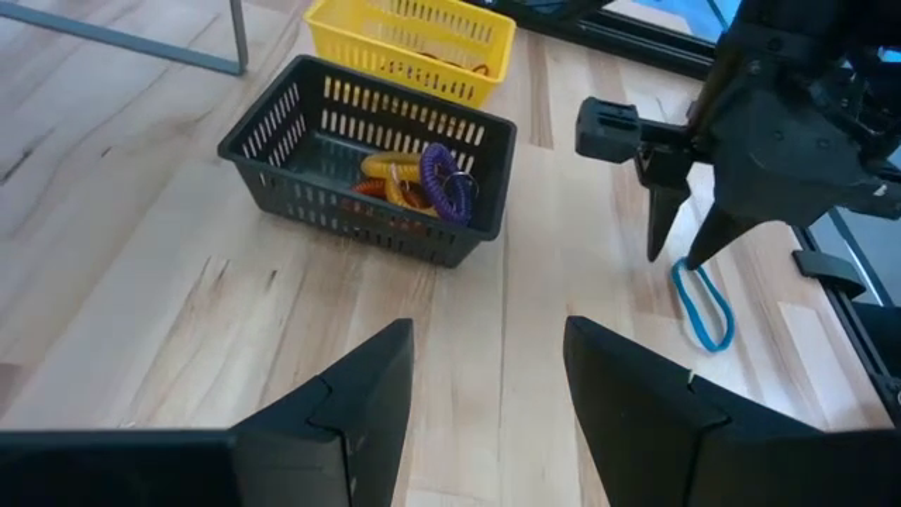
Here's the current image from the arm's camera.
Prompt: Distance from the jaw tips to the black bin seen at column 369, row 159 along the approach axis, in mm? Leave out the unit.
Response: 213

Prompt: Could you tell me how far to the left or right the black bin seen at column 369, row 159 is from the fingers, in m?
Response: 0.067 to the left

